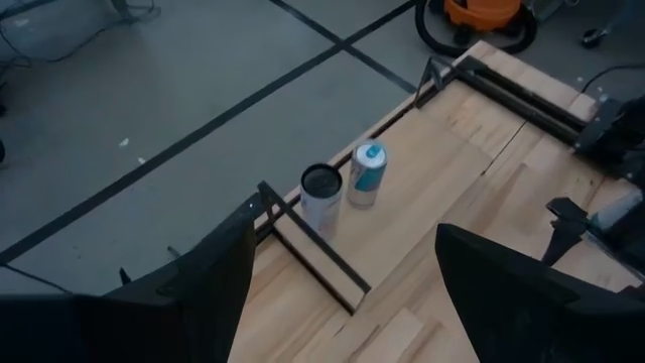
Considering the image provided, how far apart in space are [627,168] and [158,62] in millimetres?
2318

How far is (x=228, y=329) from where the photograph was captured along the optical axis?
8.3 centimetres

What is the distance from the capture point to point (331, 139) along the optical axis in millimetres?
1781

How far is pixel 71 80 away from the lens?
196.3cm

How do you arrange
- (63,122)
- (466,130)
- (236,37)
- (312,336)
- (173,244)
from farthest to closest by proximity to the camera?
(236,37), (63,122), (173,244), (466,130), (312,336)

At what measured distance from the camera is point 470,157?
64.9 cm

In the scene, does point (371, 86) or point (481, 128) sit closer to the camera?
point (481, 128)

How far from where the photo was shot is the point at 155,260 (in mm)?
1409

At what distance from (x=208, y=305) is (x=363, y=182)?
44.3 cm

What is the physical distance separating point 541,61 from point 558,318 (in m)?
2.699

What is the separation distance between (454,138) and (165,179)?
142.7 centimetres

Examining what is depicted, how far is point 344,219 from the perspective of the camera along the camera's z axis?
0.573 metres

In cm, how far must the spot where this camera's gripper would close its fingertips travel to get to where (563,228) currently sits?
41.7

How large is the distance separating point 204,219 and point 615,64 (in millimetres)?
2801

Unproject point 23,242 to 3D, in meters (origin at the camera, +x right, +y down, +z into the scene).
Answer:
(-1.339, 0.257, 1.435)

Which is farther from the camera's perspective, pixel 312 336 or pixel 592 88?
pixel 592 88

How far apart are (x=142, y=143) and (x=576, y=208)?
187.1 cm

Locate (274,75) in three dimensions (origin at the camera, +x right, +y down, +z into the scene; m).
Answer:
(-0.315, -0.687, 2.043)

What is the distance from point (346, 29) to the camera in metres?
2.322

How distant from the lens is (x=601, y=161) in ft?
2.296

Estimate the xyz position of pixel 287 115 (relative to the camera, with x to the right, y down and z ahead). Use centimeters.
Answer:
(-21.3, -39.7, 187.1)

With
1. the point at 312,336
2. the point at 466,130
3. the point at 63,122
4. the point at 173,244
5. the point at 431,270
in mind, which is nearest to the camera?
the point at 312,336

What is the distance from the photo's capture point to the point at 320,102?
1.932 metres

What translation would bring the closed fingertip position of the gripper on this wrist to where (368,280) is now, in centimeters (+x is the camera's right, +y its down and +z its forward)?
(5.9, 13.4, 40.9)

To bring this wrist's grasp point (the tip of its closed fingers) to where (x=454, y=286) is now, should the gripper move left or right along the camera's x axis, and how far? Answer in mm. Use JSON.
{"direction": "right", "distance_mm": 28}

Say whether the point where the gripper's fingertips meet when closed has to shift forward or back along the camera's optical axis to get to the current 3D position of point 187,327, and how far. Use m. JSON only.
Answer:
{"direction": "back", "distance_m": 0.048}
